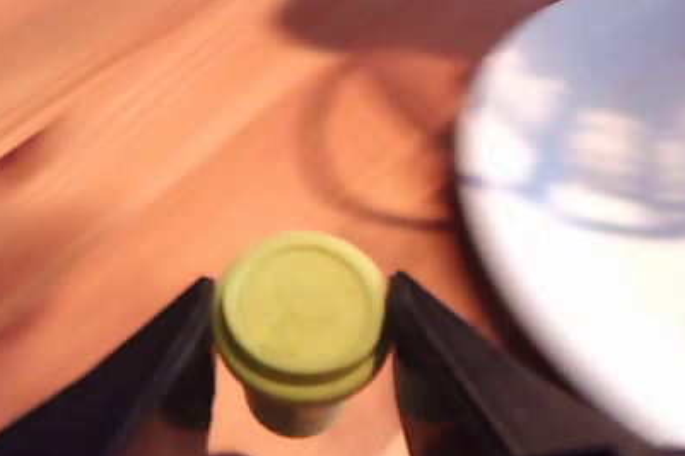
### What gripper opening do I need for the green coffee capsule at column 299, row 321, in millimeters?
The true width of the green coffee capsule at column 299, row 321 is 28 millimeters.

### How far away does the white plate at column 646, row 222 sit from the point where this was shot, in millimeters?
In this image, the depth of the white plate at column 646, row 222 is roughly 226 millimeters.

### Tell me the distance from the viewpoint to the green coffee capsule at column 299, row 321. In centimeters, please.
The range from the camera to the green coffee capsule at column 299, row 321 is 12.2 centimeters.

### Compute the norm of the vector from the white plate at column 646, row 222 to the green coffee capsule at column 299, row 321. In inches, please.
A straight line from the white plate at column 646, row 222 to the green coffee capsule at column 299, row 321 would be 5.8 inches long.

